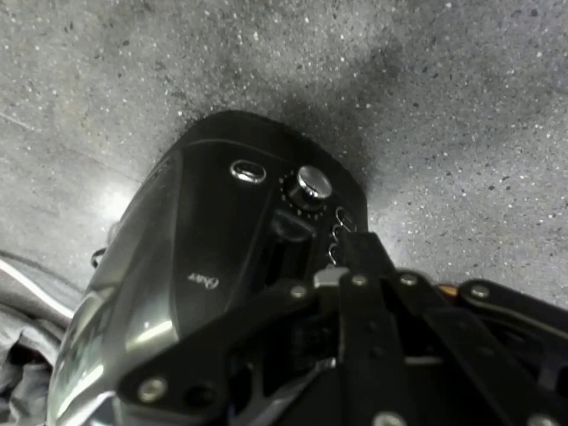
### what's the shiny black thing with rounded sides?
a toaster

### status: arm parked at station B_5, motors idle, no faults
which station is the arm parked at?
The arm is parked at station B_5.

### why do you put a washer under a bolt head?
It spreads the clamping load and protects the surface underneath.

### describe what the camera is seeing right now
A black Oster toaster with a silver knob sits on a speckled grey surface, with the dark gripper in front of it and some grey cloth at the lower left.

### Now determine: point (567, 402) or point (273, 305), which is farther from the camera?
Ranking point (567, 402) and point (273, 305) by depth, the farther comes out as point (273, 305).

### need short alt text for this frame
Wrist camera view of a gripper over a black toaster on a speckled grey surface.

### Give me the depth of the knob at (314, 182). (in centimetres) A rough figure will do.
The distance from the camera to the knob at (314, 182) comes out to 28 cm.

